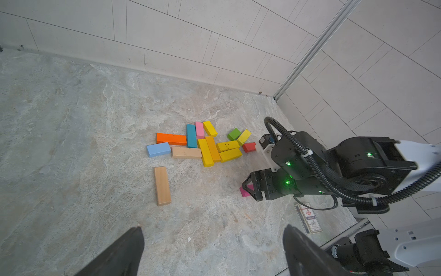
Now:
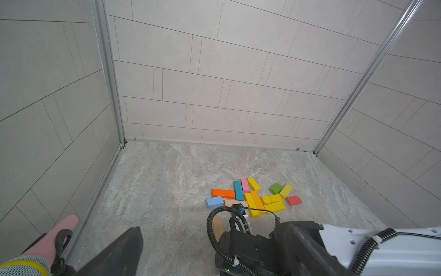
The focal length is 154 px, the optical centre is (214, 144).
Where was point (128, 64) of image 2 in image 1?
out of view
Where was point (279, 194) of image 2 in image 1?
[236, 140]
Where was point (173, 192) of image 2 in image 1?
[94, 137]
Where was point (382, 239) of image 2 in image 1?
moved
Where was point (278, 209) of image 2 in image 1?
[234, 156]
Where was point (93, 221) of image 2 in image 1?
out of view
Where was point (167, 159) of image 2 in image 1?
[85, 87]
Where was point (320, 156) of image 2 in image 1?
[279, 102]
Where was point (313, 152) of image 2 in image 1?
[273, 97]
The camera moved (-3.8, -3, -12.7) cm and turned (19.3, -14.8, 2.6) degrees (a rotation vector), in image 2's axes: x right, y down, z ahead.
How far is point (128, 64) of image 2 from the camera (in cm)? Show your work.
Match in image 1: out of view, so can't triangulate
Depth by eye ≈ 58.5 cm
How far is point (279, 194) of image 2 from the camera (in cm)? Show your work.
Match in image 1: (236, 140)
Lens distortion: small
With the camera's turn undone = (236, 140) rotated by (-19.3, 14.8, -2.6) degrees = (283, 193)
Parallax in x = 283 - 279 = 4 px, too small to triangulate
Depth by eye ≈ 62.5 cm
